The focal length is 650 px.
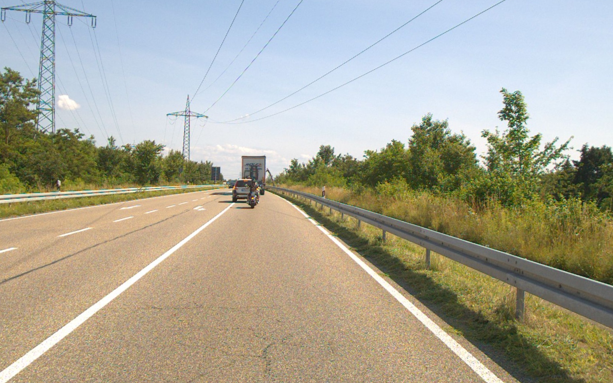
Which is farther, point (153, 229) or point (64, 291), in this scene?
point (153, 229)

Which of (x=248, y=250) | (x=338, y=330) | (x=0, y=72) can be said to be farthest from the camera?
(x=0, y=72)

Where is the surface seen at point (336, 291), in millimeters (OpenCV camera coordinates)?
(408, 1297, 8835)

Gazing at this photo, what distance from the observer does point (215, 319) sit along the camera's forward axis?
698 cm

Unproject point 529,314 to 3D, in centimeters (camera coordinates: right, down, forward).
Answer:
(234, 122, 692)

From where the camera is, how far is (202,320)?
6.90m

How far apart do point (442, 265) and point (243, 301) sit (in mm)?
4114

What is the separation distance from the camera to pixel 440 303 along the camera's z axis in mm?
8076

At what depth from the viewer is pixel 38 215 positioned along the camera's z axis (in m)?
25.1

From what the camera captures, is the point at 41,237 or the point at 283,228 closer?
the point at 41,237

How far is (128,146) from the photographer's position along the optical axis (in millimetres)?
76047

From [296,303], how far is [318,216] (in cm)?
1833

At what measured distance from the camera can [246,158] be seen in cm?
6937

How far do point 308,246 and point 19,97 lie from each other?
37.3 meters

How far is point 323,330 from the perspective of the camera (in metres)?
6.58

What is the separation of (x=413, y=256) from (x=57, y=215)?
1784 cm

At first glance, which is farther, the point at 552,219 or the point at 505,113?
the point at 505,113

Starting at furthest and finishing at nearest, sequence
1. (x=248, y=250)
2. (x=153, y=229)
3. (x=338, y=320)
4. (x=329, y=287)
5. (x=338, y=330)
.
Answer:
(x=153, y=229) → (x=248, y=250) → (x=329, y=287) → (x=338, y=320) → (x=338, y=330)

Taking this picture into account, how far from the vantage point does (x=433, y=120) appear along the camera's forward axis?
57.3 metres

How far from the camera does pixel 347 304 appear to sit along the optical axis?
313 inches

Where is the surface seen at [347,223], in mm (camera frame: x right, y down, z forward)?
(1312, 975, 21062)

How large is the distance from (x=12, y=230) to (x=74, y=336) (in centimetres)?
1334

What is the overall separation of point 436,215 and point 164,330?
17.9m
